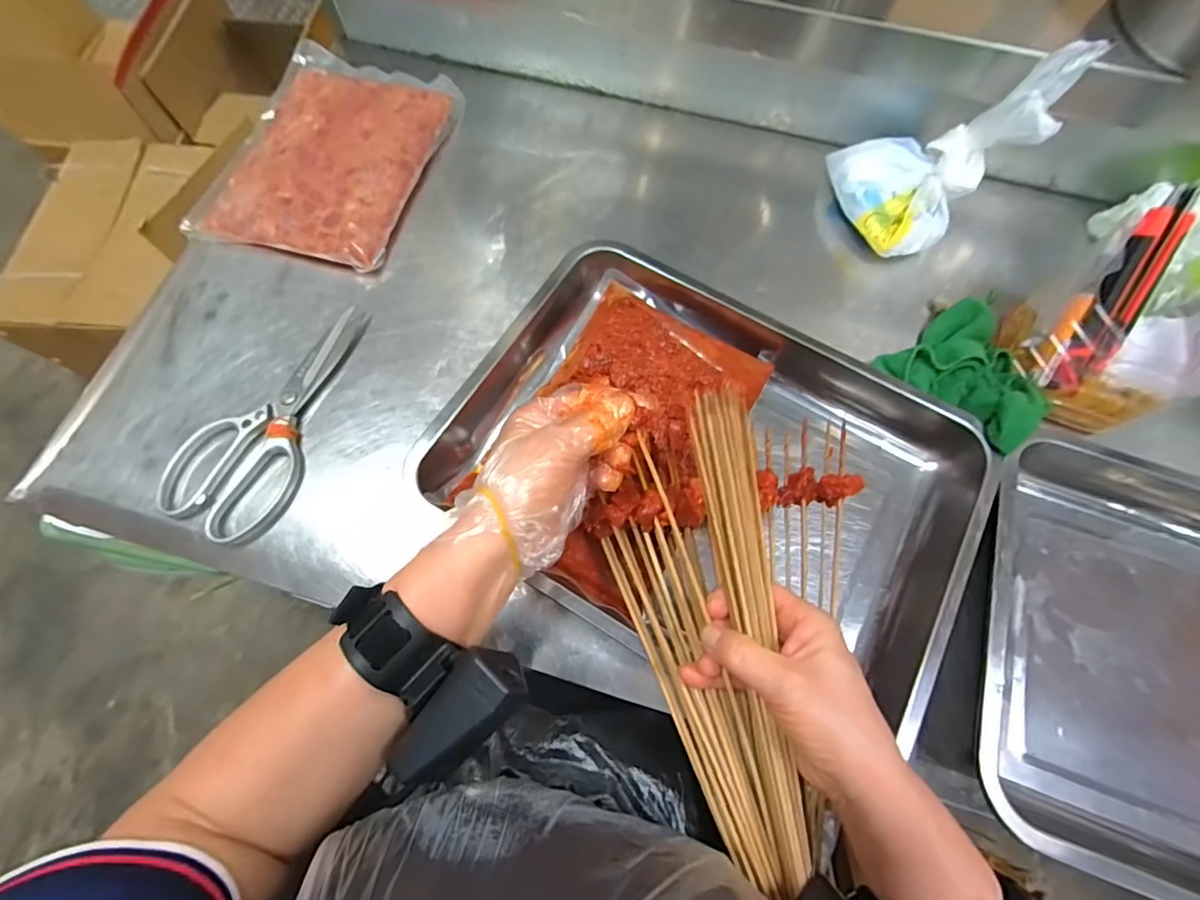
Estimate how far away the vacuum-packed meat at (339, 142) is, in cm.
54.3
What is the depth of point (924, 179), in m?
0.40
